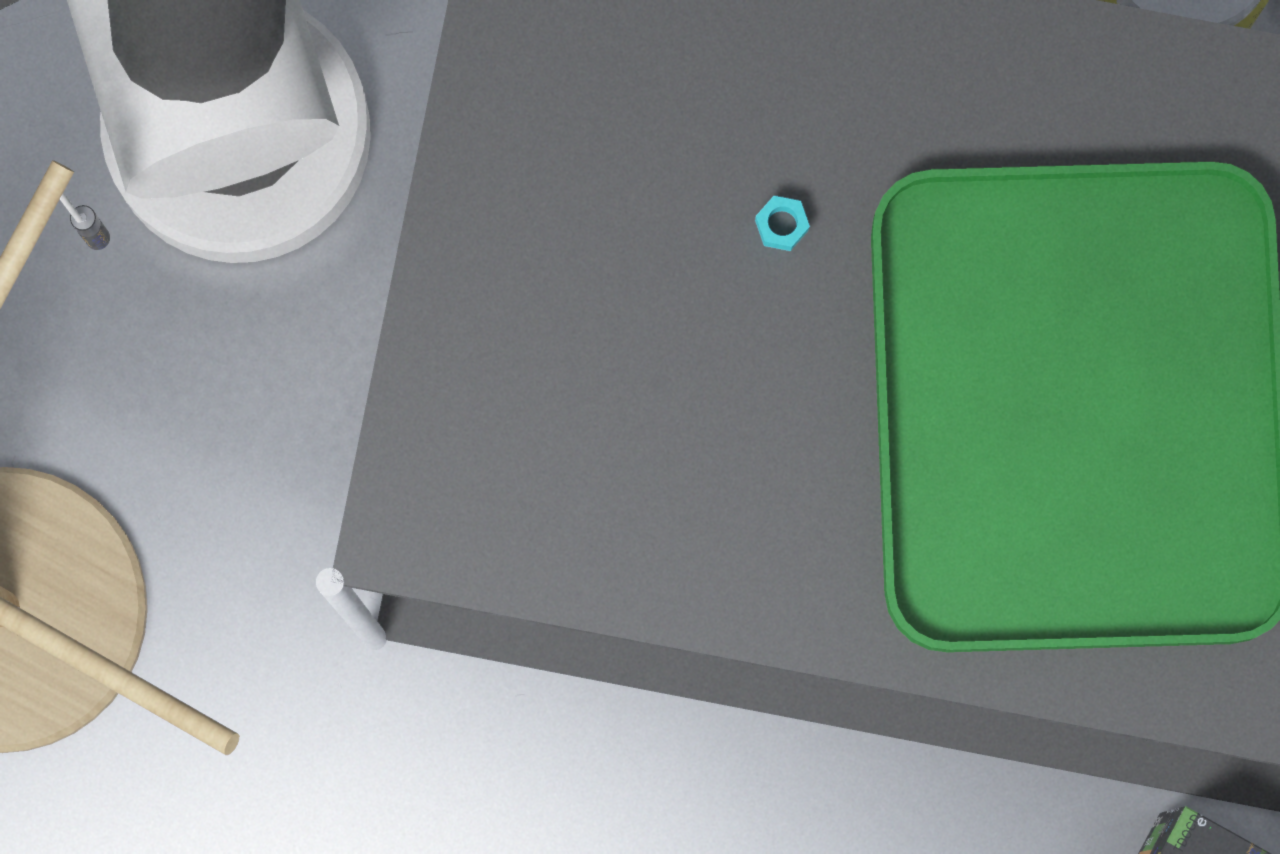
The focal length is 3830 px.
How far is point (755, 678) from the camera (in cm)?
181.5
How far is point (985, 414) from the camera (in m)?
1.557
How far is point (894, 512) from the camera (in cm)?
155.1
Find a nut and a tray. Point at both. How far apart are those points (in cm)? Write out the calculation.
Nut: at (786, 207), depth ≈ 156.2 cm
Tray: at (1078, 406), depth ≈ 155.7 cm
Offset in the image plane ≈ 14.4 cm
Depth offset = 156.2 - 155.7 = 0.5 cm
Total distance = √(offset in the image plane² + depth offset²) = √(14.4² + 0.5²) = 14.4 cm
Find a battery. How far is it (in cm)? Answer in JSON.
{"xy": [91, 228], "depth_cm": 155.0}
